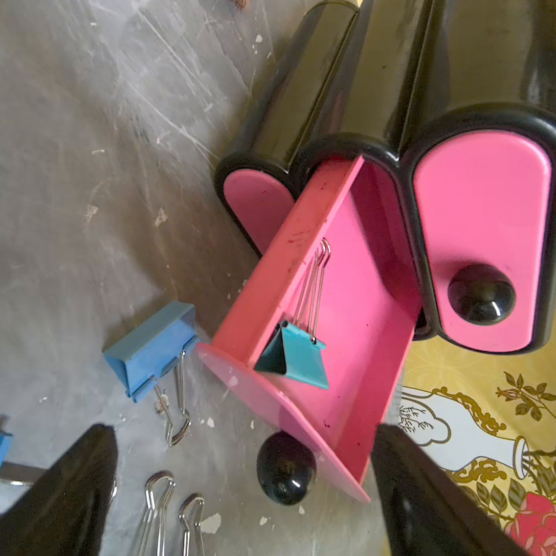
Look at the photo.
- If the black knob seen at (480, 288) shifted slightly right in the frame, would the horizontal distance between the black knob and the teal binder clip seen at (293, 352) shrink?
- No.
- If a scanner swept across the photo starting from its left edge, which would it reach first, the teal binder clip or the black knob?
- The teal binder clip.
